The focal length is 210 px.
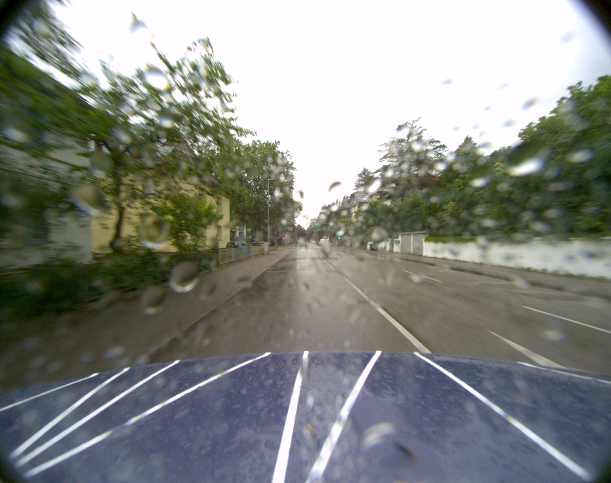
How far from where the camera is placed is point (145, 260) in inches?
269

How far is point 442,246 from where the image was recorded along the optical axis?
17371 mm

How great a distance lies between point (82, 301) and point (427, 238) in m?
21.7

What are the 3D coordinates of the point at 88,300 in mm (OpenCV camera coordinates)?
(-4756, 1232, 4674)

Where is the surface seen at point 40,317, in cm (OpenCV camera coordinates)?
(-547, 152, 441)

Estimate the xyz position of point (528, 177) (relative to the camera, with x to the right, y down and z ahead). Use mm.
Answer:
(11376, -3409, 10993)

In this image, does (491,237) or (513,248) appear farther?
(491,237)

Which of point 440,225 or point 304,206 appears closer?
point 440,225

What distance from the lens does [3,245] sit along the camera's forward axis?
17.8 feet

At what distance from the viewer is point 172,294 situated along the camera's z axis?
663cm

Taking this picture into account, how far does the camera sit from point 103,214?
513 cm

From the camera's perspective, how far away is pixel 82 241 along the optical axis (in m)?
8.29

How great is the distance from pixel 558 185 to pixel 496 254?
422 cm

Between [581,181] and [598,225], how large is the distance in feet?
5.90

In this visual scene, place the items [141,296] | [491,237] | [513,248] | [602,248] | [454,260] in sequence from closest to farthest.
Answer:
[141,296] → [602,248] → [513,248] → [491,237] → [454,260]

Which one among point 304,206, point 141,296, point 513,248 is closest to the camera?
point 141,296

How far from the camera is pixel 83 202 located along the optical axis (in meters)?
5.11

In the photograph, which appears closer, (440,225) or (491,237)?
(491,237)

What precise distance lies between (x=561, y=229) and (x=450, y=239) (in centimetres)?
677

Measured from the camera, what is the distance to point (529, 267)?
10444 mm

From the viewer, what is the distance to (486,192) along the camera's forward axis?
12.7 m

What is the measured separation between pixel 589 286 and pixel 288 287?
1000cm

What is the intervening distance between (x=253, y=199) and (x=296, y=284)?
26889 mm
